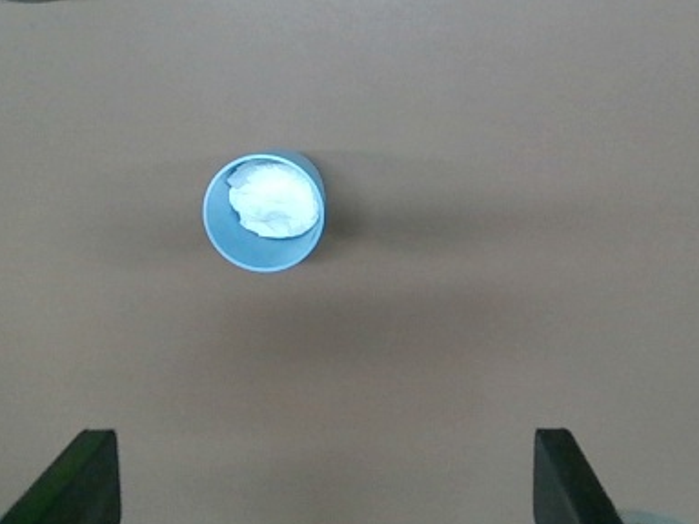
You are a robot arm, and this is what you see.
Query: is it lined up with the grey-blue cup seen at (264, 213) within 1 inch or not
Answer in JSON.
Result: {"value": false}
